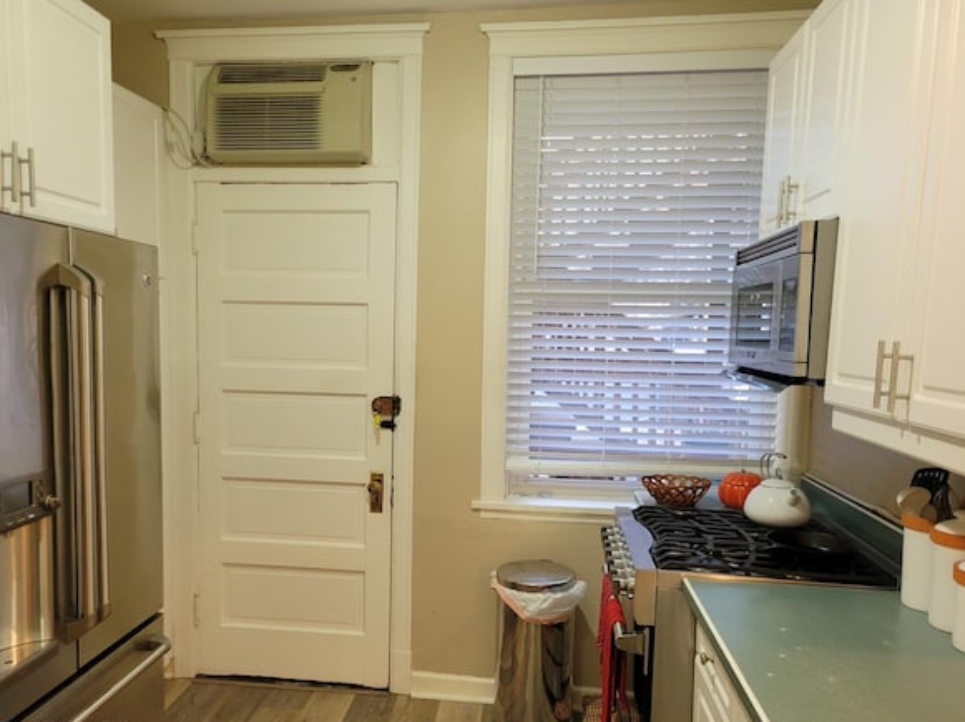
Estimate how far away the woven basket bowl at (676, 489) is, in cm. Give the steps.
Edges: (640, 481), (711, 487)
Actual span ≈ 23.9 cm
Span in the image = √((711 - 640)² + (487 - 481)²) = 71 px
Focal length ≈ 760 px
Depth = focal length × actual span / span in the image = 760 × 23.9 / 71 = 255.8 cm
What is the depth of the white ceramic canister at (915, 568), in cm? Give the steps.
Edges: (917, 515), (914, 610)
Actual span ≈ 21.1 cm
Span in the image = √((917 - 914)² + (610 - 515)²) = 95 px
Depth = focal length × actual span / span in the image = 760 × 21.1 / 95 = 168.8 cm
